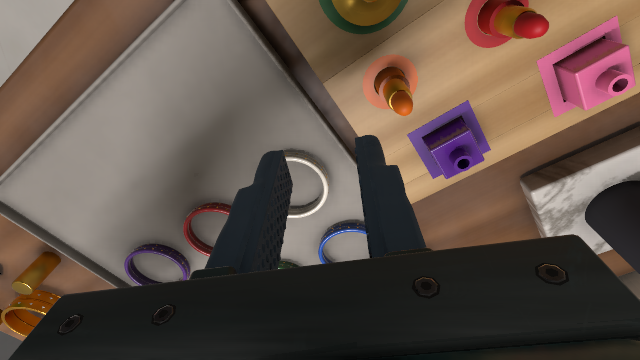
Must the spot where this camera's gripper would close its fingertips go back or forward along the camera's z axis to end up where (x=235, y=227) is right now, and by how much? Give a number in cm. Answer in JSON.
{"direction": "back", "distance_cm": 4.8}

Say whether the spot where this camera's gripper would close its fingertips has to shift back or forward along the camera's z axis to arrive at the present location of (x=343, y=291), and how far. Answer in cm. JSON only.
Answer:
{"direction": "back", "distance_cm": 9.2}

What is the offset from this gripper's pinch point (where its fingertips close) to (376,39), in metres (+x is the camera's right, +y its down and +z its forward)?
(0.035, -0.083, 0.058)

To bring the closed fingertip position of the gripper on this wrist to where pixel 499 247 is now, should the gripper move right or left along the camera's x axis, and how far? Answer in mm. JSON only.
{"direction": "right", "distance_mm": 33}

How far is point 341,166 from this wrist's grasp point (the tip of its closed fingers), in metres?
0.14

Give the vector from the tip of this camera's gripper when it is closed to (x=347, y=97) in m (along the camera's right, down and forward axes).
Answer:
(0.018, -0.050, 0.079)

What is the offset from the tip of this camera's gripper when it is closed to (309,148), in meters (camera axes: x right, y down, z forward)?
(-0.010, -0.019, 0.127)

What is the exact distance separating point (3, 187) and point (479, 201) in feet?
1.49

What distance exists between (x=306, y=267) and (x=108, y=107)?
270 mm

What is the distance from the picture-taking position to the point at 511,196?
308 mm

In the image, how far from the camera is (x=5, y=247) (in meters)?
0.36

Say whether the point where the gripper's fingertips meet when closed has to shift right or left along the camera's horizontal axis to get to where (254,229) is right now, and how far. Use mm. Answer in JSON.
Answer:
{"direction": "left", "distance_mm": 22}

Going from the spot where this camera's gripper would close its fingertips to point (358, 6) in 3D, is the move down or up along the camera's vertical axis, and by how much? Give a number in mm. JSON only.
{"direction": "up", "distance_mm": 85}

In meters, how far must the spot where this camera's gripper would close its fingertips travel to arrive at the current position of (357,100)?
0.10

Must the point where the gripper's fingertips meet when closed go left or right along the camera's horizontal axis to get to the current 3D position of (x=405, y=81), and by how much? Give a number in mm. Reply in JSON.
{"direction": "right", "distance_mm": 54}

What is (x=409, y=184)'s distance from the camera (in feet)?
0.89

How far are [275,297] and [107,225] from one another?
0.34 metres

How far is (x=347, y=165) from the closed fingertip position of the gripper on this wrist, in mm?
138

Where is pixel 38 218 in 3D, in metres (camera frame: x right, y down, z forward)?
(-0.284, 0.039, 0.328)

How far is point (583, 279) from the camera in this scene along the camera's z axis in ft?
0.17
